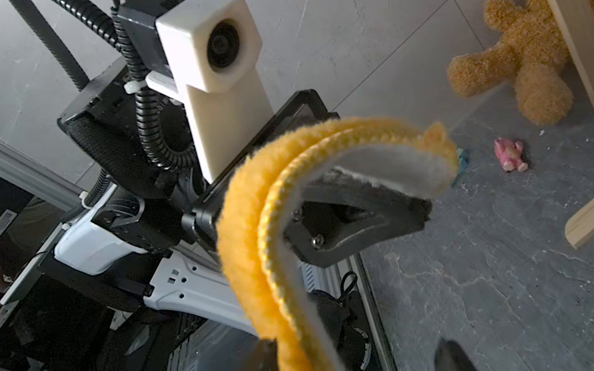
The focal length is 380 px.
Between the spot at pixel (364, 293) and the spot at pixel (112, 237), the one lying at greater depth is the spot at pixel (364, 293).
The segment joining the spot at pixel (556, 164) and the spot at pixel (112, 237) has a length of 22.9 inches.
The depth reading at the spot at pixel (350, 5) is 24.6 inches.
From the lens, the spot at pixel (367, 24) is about 25.3 inches away.
